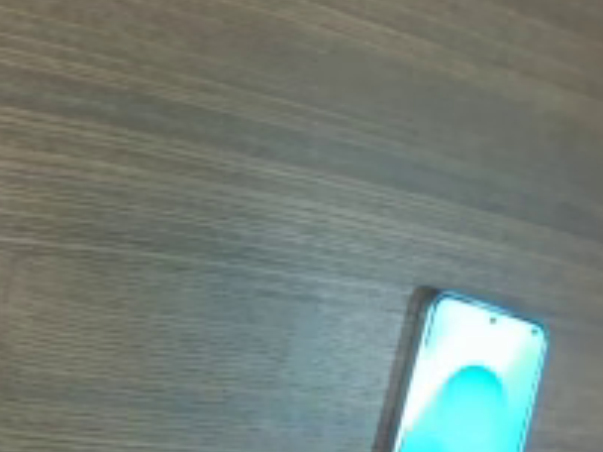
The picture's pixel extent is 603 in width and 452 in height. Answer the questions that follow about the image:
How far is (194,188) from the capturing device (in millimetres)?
366

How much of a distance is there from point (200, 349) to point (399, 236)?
0.10 m

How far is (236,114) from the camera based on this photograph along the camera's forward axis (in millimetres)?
374

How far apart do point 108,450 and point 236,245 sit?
0.09 meters

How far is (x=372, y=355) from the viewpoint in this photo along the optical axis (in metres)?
0.42

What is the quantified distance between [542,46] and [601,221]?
0.09 m

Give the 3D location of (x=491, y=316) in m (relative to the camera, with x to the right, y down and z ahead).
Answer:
(0.080, 0.039, 0.446)

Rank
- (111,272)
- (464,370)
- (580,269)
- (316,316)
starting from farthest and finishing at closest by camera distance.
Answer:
(580,269) > (464,370) > (316,316) > (111,272)

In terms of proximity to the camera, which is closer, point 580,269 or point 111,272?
point 111,272

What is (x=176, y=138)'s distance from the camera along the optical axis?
0.36 meters

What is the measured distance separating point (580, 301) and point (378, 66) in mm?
162

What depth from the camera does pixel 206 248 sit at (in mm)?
371

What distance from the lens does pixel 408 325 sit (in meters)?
0.43

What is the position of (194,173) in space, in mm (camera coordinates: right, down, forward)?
(-41, -20, 365)

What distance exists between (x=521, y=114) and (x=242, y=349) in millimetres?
176

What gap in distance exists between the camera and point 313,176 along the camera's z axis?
1.303 ft

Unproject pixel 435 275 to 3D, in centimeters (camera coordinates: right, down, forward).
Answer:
(5.6, 2.1, 43.7)

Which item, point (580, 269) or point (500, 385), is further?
point (580, 269)

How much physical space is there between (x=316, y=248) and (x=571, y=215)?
0.484 feet

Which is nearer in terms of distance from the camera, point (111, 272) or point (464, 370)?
point (111, 272)

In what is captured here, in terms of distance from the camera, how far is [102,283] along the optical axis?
347mm

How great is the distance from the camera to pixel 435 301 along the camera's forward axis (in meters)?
0.43

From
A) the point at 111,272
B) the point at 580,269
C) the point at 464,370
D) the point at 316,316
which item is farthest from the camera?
the point at 580,269
